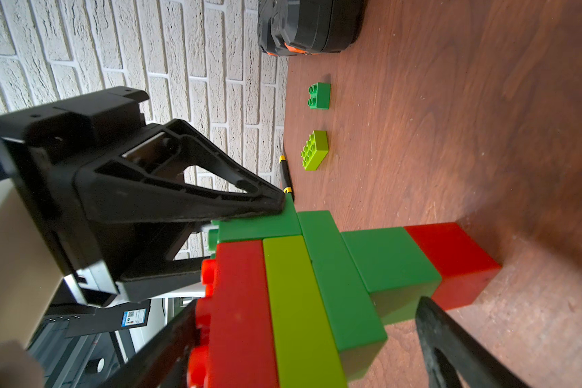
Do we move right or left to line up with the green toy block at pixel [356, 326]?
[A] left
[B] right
B
